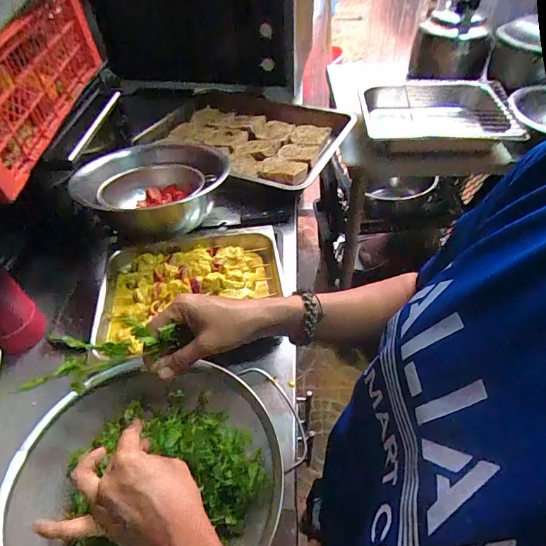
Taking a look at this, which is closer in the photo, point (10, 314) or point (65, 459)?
point (65, 459)

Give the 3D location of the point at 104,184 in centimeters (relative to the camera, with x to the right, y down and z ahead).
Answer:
(-31.3, -16.4, 73.5)

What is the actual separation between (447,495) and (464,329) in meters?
0.090

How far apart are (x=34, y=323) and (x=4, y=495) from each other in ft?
0.854

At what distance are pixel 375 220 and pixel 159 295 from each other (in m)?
0.883

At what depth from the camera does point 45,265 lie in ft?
2.422

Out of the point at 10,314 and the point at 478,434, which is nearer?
the point at 478,434

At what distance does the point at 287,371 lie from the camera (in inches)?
21.58

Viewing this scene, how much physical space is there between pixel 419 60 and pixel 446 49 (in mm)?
70

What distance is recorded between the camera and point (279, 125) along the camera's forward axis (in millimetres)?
939

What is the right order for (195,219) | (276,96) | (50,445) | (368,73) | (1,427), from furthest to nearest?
(368,73) → (276,96) → (195,219) → (1,427) → (50,445)

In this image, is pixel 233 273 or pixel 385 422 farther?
pixel 233 273

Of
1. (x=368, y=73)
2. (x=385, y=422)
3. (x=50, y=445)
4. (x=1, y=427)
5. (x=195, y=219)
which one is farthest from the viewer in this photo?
(x=368, y=73)

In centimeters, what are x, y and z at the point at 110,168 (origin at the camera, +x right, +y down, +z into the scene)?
(-30.5, -19.6, 74.3)

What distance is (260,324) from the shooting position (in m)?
0.378

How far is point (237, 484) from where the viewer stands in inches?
16.35

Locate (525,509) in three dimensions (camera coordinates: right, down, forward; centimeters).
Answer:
(10.4, 9.7, 16.4)

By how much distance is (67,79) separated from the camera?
2.159ft

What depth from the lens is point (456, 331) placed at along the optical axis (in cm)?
24.1

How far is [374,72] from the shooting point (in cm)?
121.8

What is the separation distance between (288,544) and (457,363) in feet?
1.037

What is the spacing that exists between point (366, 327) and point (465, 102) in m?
0.774

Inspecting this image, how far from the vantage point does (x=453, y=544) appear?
185 mm
